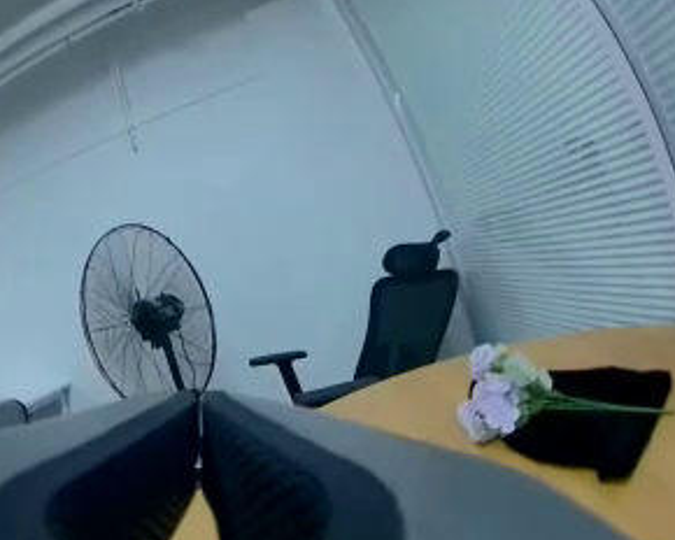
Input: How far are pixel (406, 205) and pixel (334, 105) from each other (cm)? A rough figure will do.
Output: ~65 cm
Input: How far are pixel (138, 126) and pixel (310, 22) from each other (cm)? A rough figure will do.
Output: ~123 cm
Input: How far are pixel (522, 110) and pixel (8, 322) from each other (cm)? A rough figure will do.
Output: ~274 cm
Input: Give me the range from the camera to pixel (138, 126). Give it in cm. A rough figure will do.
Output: Its depth is about 166 cm.
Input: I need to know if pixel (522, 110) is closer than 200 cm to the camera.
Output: Yes.
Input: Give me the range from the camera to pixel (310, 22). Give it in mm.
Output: Somewhere near 1798 mm.
